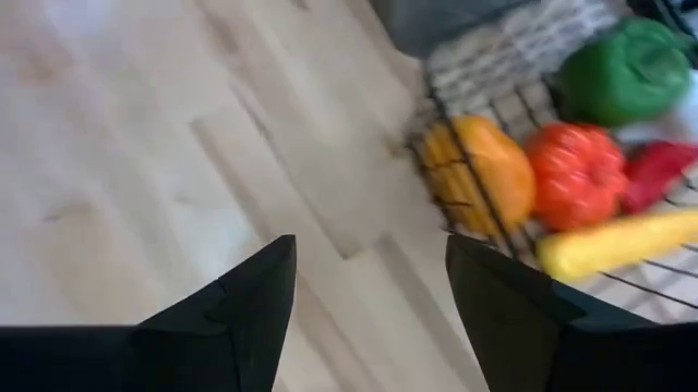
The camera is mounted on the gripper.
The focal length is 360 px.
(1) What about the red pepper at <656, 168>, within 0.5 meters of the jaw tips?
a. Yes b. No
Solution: a. Yes
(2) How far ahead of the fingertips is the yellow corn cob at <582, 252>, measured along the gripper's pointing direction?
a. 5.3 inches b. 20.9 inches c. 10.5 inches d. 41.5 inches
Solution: a. 5.3 inches
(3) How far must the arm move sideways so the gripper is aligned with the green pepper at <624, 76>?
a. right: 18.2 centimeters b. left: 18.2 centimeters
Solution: a. right: 18.2 centimeters
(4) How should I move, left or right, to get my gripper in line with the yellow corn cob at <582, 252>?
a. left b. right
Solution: b. right
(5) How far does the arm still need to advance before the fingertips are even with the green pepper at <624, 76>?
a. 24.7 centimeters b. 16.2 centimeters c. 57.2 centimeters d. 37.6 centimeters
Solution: b. 16.2 centimeters
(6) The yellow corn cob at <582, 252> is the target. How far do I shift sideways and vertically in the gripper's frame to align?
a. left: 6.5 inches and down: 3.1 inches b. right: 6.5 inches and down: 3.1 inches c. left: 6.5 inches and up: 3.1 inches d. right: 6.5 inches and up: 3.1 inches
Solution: b. right: 6.5 inches and down: 3.1 inches
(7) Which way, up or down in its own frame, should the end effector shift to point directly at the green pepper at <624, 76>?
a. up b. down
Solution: a. up
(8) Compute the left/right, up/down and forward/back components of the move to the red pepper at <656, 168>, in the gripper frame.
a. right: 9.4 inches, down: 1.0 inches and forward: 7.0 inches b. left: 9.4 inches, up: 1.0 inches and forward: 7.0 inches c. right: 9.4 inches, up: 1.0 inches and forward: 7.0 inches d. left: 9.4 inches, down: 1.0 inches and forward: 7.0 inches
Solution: a. right: 9.4 inches, down: 1.0 inches and forward: 7.0 inches
